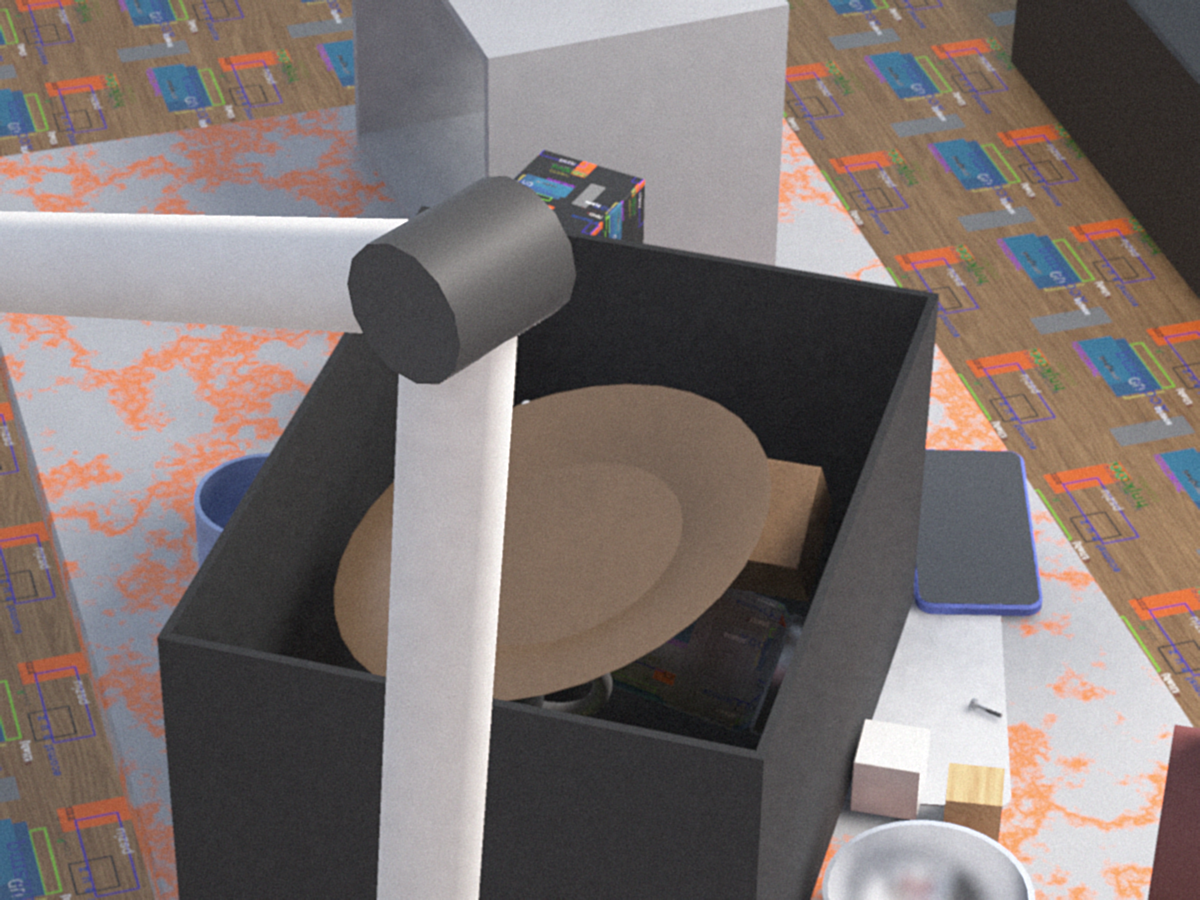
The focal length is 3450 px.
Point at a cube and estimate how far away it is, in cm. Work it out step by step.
Location: (890, 769)
Endpoints: (882, 814), (897, 725)
Span in pixels = √((897 - 882)² + (814 - 725)²) = 90 px
Actual span ≈ 4.9 cm
Depth = focal length · actual span / span in pixels = 3450 · 4.9 / 90 = 187.8 cm
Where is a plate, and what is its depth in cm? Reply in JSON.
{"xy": [592, 534], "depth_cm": 179.4}
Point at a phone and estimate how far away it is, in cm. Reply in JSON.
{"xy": [976, 536], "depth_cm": 207.0}
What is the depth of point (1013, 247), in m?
3.54
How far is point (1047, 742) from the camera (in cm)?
193.7
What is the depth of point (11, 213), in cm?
136.4
